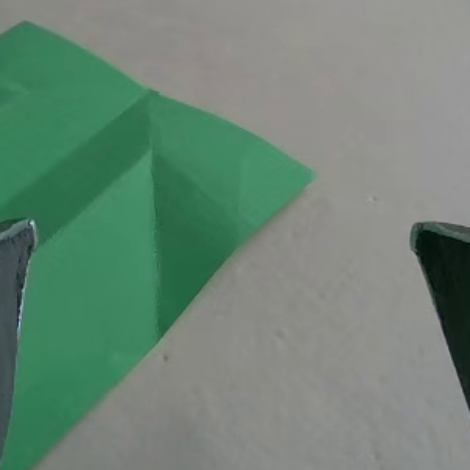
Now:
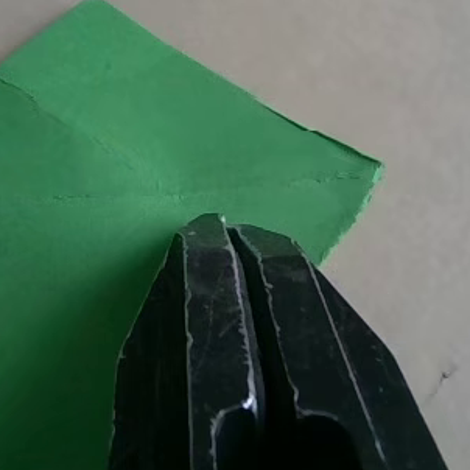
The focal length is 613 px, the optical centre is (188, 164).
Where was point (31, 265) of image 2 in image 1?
out of view
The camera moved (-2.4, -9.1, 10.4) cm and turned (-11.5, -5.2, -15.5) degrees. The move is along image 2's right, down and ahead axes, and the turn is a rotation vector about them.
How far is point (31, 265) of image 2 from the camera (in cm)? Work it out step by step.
Same point in image 1: out of view, so can't triangulate
Depth ≈ 10.1 cm
